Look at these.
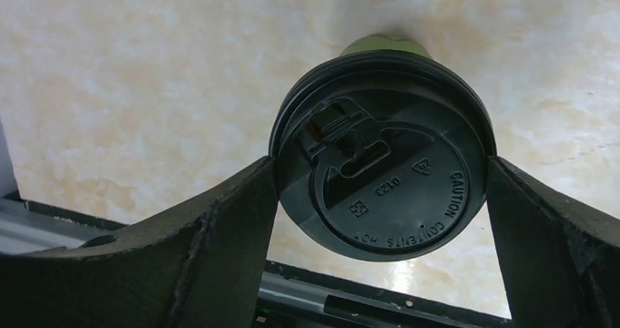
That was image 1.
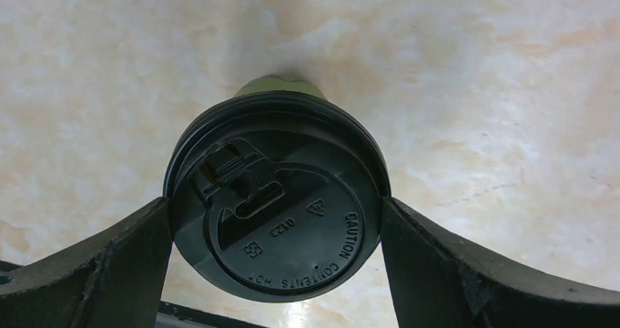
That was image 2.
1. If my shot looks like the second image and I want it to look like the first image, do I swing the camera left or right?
left
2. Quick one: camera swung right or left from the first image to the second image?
right
